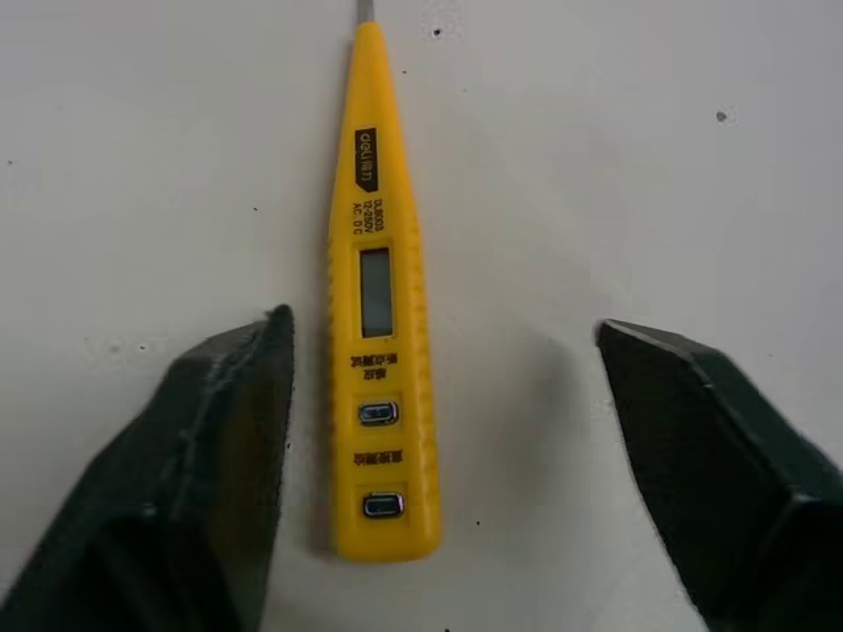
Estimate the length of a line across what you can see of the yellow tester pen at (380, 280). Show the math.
Real size ≈ 1.8 cm
Endpoints: (328, 282), (424, 279)
Apparent size = √((424 - 328)² + (282 - 279)²) = 96 px
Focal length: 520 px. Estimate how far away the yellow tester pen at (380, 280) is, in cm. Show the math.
Distance = focal length × real size / apparent size = 520 × 1.8 / 96 = 9.8 cm
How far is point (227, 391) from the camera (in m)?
0.065
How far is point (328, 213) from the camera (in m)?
0.105
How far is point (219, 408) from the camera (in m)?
0.063
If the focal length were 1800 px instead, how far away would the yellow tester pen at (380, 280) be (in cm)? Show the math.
Distance = focal length × real size / apparent size = 1800 × 1.8 / 96 = 33.8 cm
